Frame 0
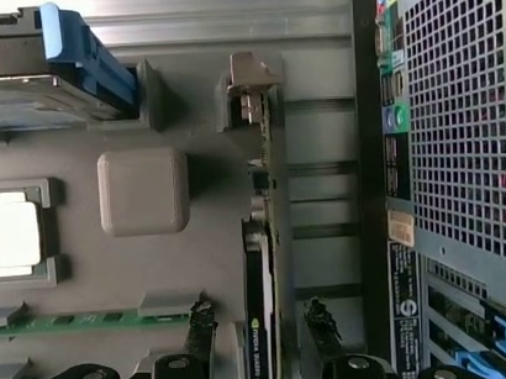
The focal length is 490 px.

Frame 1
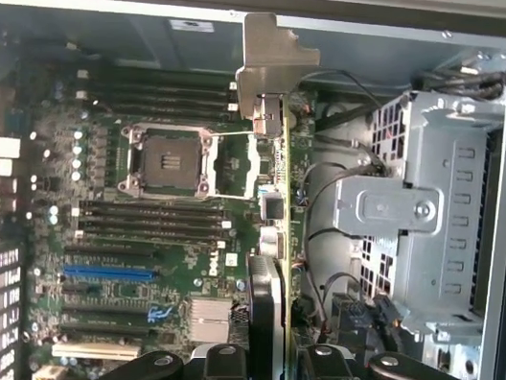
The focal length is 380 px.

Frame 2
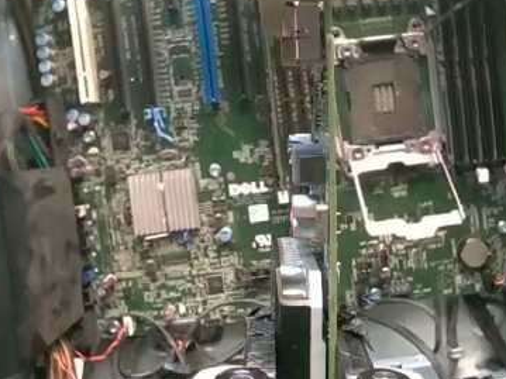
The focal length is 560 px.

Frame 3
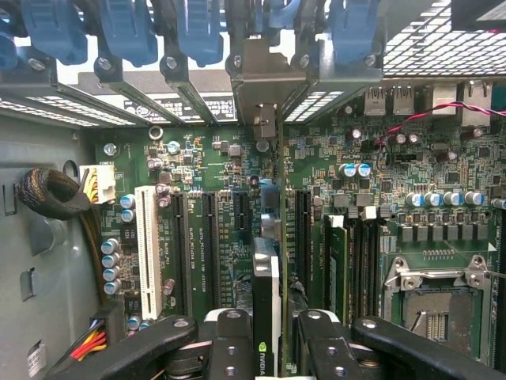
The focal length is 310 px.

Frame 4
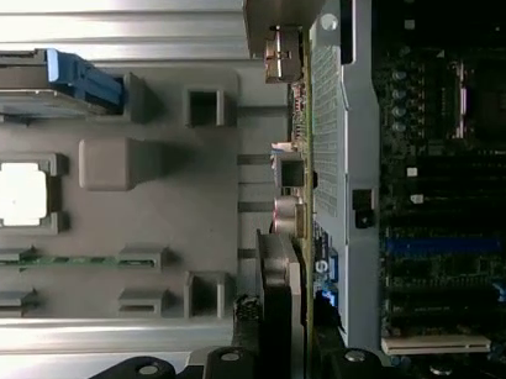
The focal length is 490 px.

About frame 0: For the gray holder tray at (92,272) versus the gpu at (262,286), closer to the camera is the gpu.
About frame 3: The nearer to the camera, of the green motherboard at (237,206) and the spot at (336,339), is the spot at (336,339).
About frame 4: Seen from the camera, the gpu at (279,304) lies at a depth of 0.136 m.
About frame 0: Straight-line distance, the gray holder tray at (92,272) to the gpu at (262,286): 0.124 m.
